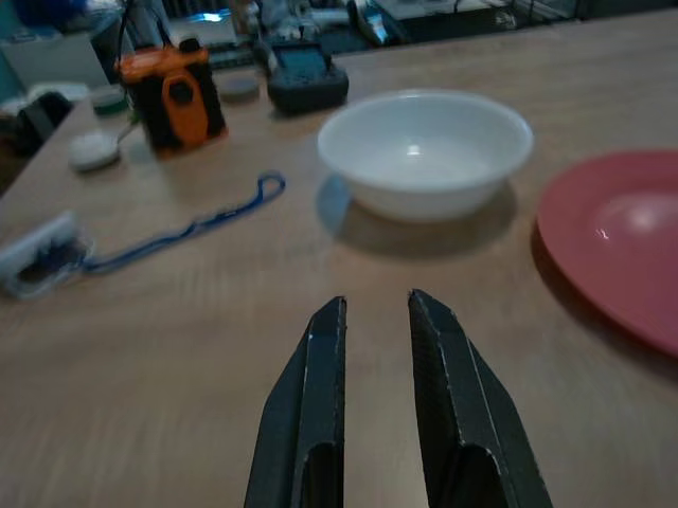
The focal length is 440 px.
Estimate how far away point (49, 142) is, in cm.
50.2
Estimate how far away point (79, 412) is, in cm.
22.1
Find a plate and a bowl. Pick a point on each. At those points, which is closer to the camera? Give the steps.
Plate: pixel (621, 238), depth ≈ 28.3 cm
Bowl: pixel (426, 150), depth ≈ 38.4 cm
Depths: 28.3 < 38.4
Closer to the camera: plate
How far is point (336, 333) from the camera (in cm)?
8.6
